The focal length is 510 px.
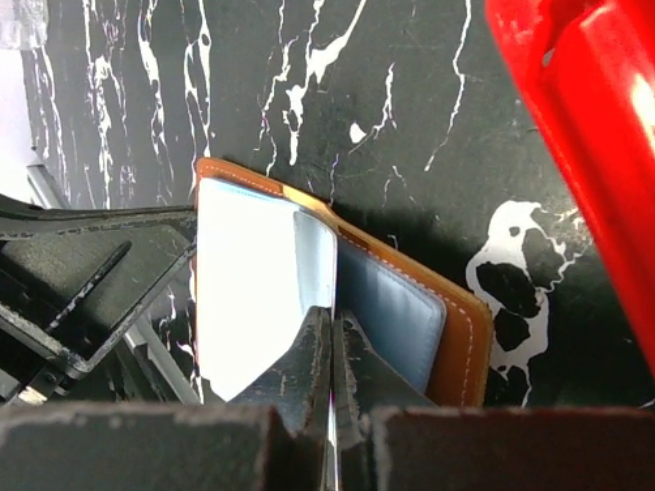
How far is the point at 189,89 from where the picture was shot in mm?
229

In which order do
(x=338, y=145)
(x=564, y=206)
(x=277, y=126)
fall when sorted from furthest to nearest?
1. (x=277, y=126)
2. (x=338, y=145)
3. (x=564, y=206)

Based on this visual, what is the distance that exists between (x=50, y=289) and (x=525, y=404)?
7.53 inches

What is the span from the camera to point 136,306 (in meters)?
0.225

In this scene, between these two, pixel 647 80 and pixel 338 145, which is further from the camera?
pixel 338 145

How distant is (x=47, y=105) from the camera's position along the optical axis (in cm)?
45.3

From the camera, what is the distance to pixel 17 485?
3.2 cm

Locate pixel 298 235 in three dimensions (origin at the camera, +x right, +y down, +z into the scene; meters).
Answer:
(-0.010, -0.003, 0.171)

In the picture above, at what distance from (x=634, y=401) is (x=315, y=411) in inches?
2.69

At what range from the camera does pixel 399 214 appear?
5.60 inches

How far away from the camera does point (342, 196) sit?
16.0 cm

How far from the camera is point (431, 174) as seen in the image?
0.130m

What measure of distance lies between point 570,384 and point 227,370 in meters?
0.151

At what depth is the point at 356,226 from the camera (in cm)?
15.8

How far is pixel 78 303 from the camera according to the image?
0.720ft

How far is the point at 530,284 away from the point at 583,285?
12 mm

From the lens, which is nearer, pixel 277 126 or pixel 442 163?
pixel 442 163

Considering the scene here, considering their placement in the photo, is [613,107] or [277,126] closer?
[613,107]

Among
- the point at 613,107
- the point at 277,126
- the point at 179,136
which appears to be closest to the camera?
the point at 613,107

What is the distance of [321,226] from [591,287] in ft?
0.262

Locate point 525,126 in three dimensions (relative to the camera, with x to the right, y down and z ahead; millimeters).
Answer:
(42, -25, 108)

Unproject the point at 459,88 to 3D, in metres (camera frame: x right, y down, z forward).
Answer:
(0.031, -0.037, 0.119)
